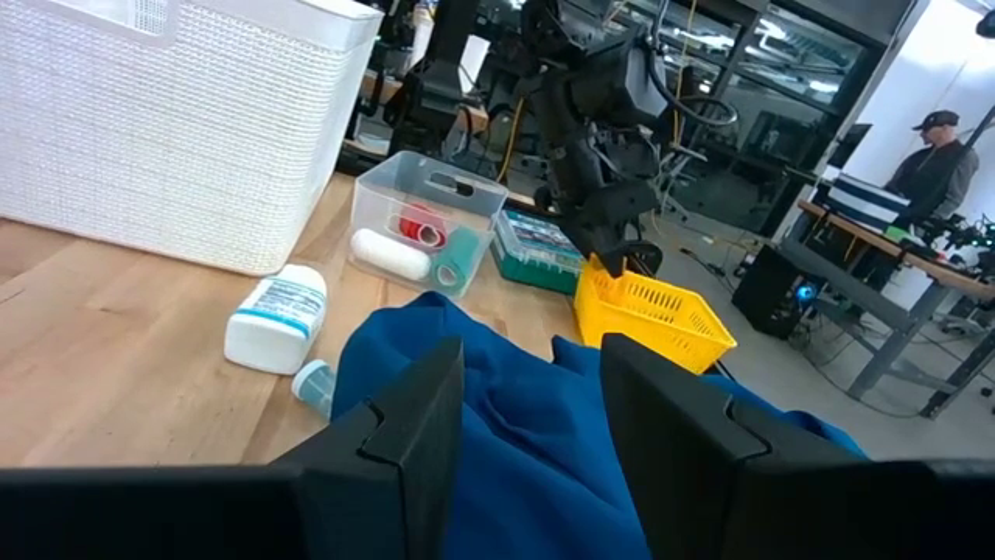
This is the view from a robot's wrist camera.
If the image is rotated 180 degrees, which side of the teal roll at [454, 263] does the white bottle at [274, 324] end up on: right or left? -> right
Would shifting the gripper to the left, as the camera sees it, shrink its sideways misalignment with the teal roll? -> yes
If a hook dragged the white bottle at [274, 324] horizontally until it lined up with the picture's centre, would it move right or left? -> right
